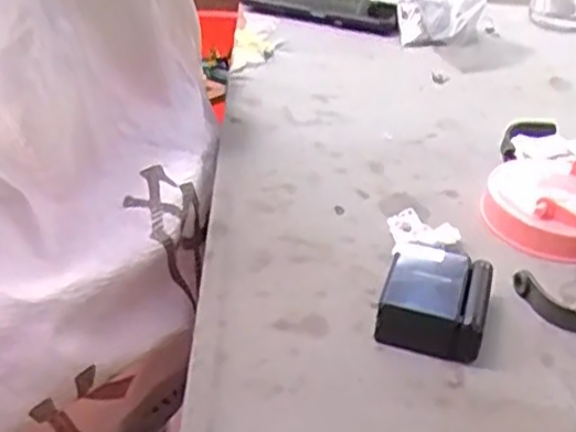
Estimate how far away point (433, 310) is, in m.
0.415
